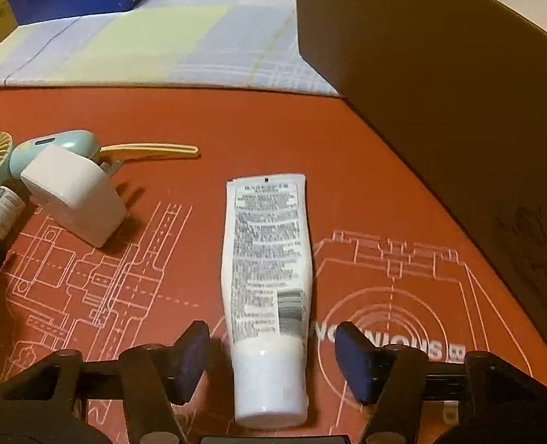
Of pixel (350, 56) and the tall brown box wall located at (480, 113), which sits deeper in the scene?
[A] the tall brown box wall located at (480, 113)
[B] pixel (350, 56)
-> [B] pixel (350, 56)
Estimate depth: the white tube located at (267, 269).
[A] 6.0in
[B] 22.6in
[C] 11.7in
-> [A] 6.0in
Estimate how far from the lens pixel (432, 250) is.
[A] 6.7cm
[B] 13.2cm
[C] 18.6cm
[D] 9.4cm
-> [C] 18.6cm
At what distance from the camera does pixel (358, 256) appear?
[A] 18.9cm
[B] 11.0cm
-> [A] 18.9cm
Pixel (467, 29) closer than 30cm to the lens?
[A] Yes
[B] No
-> [A] Yes
